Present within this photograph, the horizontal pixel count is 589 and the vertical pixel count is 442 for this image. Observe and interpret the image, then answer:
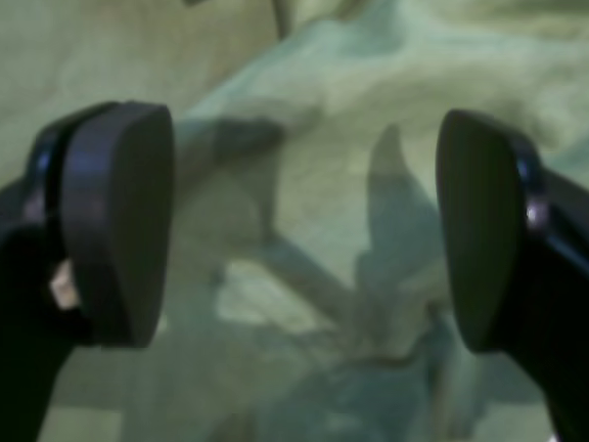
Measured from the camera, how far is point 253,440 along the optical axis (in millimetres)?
183

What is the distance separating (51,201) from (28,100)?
0.303 ft

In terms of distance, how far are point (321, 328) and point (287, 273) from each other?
0.067ft

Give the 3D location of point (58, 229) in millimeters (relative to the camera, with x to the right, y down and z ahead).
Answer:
(-34, 1, 82)

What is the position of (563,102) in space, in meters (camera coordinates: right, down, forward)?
(0.075, -0.033, 0.153)

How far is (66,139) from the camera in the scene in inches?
3.43

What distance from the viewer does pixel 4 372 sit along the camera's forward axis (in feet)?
0.253

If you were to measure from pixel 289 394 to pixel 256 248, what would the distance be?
0.050m

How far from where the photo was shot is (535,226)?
81 mm

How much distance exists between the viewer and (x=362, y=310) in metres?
0.170

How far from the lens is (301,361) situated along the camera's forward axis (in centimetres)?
17.8

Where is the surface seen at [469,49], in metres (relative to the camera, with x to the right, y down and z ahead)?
(0.047, -0.046, 0.147)

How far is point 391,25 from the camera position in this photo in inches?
5.71

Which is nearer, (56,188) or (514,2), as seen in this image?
(56,188)

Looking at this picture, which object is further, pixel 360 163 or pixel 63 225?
pixel 360 163

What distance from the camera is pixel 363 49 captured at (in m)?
0.145

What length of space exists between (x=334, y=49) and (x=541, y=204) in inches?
3.15

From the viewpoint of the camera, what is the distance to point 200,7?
0.511ft

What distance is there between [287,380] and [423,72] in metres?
0.102

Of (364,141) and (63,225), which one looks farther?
(364,141)

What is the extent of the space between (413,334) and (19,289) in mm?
122
